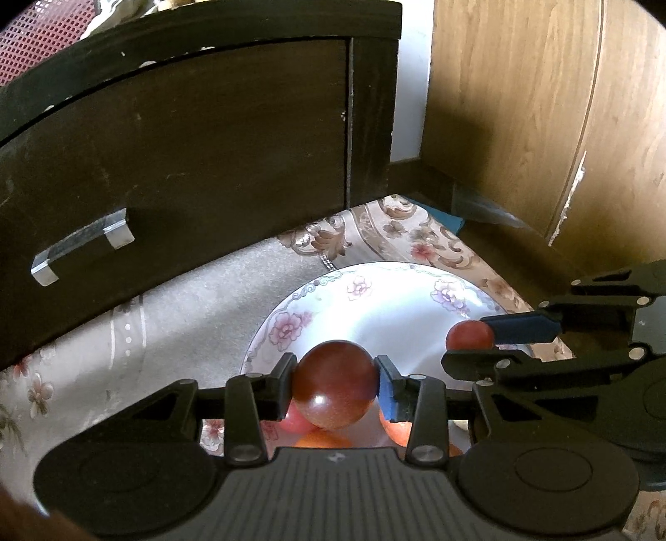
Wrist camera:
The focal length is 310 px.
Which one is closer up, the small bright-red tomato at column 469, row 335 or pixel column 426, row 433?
pixel column 426, row 433

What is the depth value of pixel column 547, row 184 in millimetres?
473

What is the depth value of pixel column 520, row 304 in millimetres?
221

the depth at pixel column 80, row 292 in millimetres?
181

